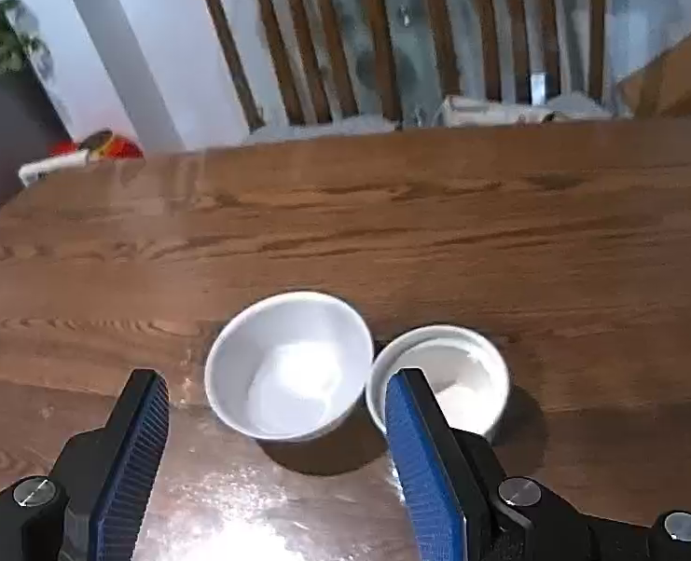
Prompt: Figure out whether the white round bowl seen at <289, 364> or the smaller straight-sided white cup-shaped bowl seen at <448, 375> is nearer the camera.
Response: smaller straight-sided white cup-shaped bowl

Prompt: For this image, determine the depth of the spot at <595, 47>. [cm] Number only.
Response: 105.6

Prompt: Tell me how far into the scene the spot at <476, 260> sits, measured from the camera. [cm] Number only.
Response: 47.5

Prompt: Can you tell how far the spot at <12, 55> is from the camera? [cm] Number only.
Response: 121.1

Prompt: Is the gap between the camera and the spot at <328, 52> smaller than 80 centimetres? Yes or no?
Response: No.

